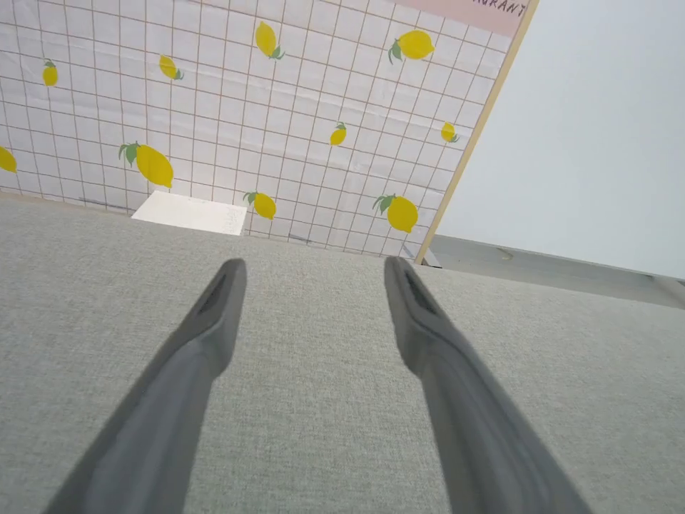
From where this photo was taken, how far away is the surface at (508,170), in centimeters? Roughly 107.8 cm.
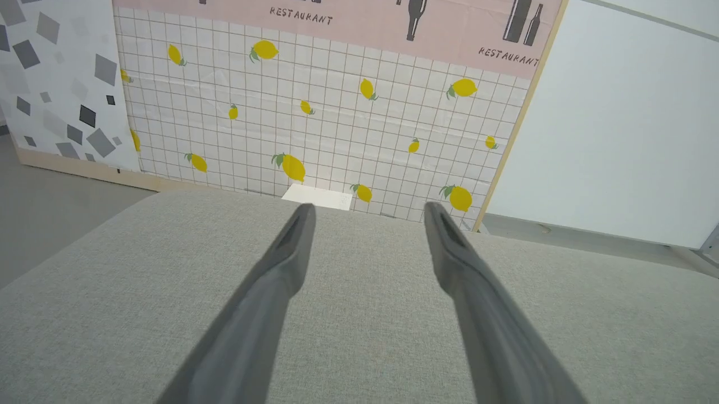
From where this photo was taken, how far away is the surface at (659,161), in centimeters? Roughly 104.6 cm.
